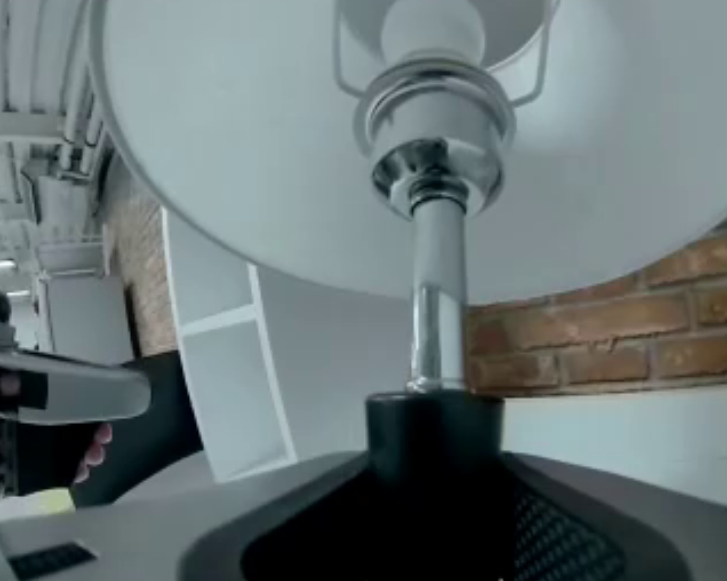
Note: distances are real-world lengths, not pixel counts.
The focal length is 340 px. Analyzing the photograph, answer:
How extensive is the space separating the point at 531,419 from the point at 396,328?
207 millimetres

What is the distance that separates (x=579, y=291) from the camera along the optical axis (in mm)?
383

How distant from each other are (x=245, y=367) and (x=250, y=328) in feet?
0.205

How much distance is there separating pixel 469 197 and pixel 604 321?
0.372 m

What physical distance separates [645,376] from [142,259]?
2285mm

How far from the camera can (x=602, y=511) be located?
0.054 metres

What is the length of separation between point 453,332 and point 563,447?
367mm

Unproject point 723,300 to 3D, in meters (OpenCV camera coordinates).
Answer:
(0.400, 0.012, 0.259)

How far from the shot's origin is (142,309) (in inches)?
79.34

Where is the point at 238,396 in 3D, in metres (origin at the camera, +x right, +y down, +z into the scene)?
(-0.201, 0.166, 0.541)

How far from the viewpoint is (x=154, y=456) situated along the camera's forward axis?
51.2 centimetres

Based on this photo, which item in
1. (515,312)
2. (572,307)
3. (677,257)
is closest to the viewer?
(677,257)

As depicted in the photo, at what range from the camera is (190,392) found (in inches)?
20.01

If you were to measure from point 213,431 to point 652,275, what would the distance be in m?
0.645

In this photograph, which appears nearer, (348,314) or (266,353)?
(266,353)

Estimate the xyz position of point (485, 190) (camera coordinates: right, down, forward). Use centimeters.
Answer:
(4.1, -3.5, 11.1)

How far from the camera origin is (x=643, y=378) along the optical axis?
1.088 ft

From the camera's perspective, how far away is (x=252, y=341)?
0.570 m

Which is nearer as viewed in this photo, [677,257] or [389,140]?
[389,140]

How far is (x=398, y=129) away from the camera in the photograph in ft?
0.370

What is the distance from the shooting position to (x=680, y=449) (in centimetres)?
24.8

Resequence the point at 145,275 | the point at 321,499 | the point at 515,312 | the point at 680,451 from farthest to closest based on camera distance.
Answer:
the point at 145,275
the point at 515,312
the point at 680,451
the point at 321,499

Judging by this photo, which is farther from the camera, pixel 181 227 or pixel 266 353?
pixel 181 227
